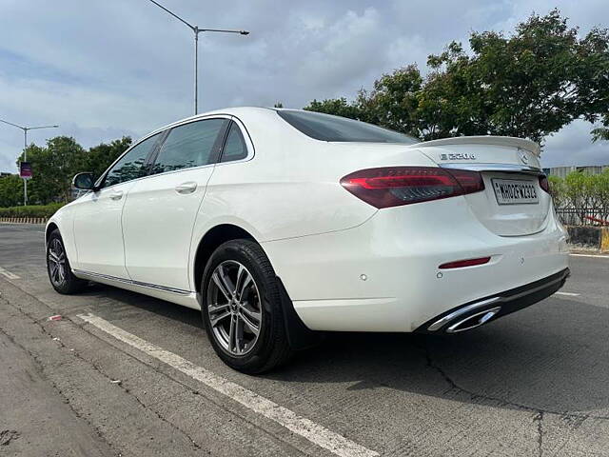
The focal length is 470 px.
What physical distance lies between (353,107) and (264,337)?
64.4 feet

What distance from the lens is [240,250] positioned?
2797 mm

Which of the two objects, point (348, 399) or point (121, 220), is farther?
point (121, 220)

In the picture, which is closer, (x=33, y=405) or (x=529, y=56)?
(x=33, y=405)

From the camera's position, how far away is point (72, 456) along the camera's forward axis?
207cm

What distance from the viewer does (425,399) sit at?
2.52m

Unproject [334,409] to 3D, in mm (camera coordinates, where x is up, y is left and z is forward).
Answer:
(-923, -153, 2418)

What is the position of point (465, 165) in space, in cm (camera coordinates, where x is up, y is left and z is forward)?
(33, -84, 246)

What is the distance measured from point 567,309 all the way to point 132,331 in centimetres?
386

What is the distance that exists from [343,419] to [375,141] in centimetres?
162

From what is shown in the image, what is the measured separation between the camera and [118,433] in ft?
7.34

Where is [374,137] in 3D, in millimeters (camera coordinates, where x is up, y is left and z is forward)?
(591, -454, 3086)

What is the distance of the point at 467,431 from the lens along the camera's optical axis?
2.17 m

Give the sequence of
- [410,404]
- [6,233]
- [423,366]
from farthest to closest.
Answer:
[6,233], [423,366], [410,404]

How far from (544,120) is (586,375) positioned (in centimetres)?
1181

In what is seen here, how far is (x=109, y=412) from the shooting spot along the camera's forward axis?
2453 mm

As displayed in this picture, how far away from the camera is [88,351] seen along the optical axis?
340 cm

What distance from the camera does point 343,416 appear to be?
234 centimetres

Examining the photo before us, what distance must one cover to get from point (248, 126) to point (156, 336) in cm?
182

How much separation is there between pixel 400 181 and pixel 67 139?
61.3 metres

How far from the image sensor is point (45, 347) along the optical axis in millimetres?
3521

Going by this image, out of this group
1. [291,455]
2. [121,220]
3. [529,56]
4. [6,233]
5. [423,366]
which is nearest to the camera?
[291,455]
